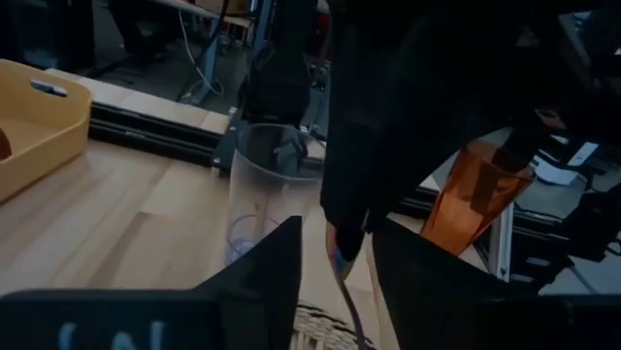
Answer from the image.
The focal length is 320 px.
If the image centre were the origin and the x-axis pointed right, would the orange tumbler at (490,178)'s x value be negative or positive? Answer: positive
After exchanging the two side halves of this picture, would the right half contain the orange tumbler at (490,178)? Answer: no
For the yellow bin at (46,101) to come early in a sideways sweep across the picture, which side should the sweep start on, left or right? Answer: left
